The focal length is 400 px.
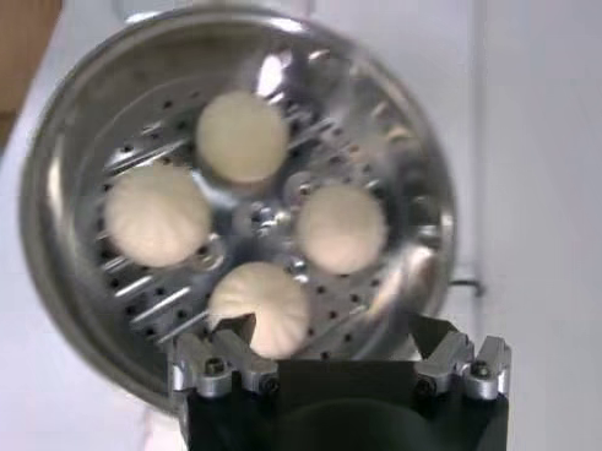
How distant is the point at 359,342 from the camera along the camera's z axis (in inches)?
13.08

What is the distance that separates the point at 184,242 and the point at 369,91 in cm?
19.1

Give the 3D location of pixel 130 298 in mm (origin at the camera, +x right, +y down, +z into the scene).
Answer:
(-129, 55, 307)

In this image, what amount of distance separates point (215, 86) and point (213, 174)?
3.58 inches

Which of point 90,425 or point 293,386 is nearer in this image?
point 293,386

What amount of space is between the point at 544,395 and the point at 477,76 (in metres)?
0.466

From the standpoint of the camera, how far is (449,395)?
148mm

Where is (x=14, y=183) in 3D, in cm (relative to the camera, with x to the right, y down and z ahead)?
(-30.4, -4.5, 43.2)

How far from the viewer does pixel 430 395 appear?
0.482ft

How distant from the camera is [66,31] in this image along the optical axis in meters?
0.491

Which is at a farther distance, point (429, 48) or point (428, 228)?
point (429, 48)

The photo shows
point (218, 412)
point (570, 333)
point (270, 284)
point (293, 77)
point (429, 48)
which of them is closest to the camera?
point (218, 412)

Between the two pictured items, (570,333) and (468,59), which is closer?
(570,333)

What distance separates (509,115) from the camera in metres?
0.538

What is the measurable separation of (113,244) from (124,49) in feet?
0.474

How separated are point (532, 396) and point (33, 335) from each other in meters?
0.537

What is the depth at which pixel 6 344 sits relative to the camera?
39.6 cm

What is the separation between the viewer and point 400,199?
0.330m

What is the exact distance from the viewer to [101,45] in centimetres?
28.0

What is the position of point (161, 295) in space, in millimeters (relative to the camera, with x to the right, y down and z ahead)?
(-108, 55, 314)

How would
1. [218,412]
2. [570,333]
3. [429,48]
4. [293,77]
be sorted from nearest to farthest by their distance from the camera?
1. [218,412]
2. [293,77]
3. [570,333]
4. [429,48]

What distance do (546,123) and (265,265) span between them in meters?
0.453

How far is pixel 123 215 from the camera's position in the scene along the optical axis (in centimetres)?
28.0
